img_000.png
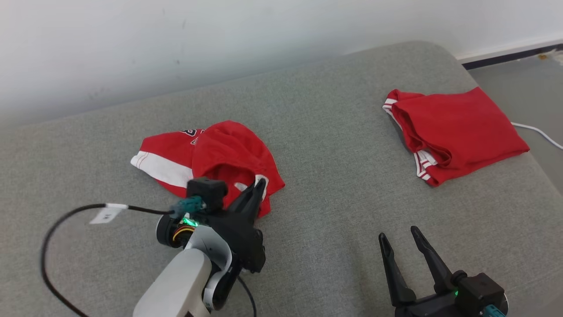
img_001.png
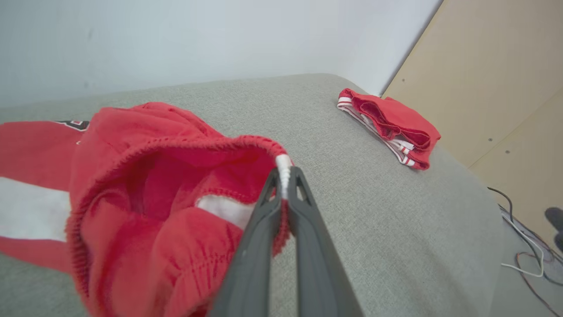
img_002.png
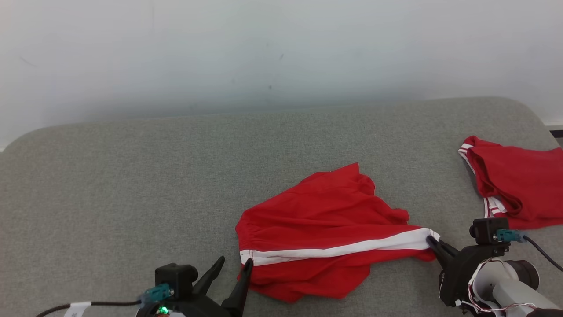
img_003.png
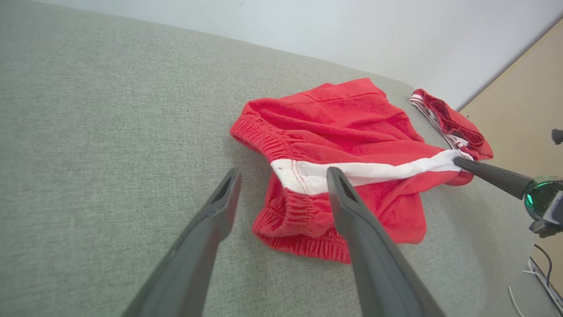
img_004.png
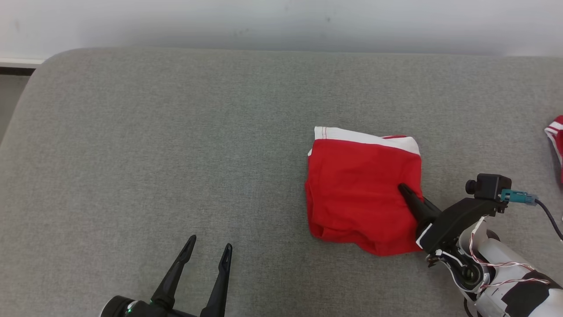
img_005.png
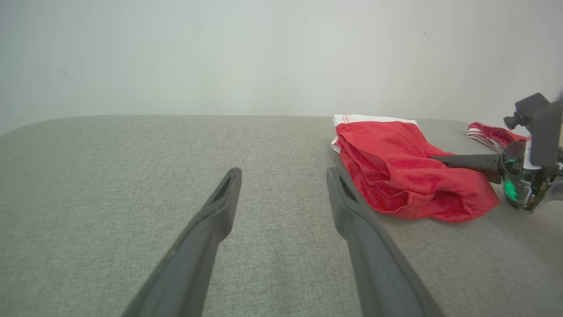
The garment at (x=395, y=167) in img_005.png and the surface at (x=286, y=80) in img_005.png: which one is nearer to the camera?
The garment at (x=395, y=167) in img_005.png
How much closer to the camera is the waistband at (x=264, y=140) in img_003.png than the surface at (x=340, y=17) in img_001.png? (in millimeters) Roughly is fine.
463 mm
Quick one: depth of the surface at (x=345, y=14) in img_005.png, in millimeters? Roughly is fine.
524 mm
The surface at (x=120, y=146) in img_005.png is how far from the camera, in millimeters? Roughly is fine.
272 mm
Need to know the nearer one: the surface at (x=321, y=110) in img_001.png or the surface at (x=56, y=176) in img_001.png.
The surface at (x=56, y=176) in img_001.png
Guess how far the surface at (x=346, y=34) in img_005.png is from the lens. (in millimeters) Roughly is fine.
550 mm
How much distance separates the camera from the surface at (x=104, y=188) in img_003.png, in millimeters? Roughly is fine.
128 mm
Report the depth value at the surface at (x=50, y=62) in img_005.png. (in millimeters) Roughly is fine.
453 mm
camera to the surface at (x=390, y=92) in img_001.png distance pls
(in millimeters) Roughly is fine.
1098 mm
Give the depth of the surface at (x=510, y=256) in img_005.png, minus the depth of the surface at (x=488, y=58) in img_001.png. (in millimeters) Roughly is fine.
-590 mm
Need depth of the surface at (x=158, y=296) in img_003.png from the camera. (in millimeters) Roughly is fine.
53 mm
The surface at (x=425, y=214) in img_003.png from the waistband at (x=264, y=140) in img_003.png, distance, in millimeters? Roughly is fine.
211 mm
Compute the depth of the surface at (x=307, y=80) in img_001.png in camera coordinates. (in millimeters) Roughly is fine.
447 mm
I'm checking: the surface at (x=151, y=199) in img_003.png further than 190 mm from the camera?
No
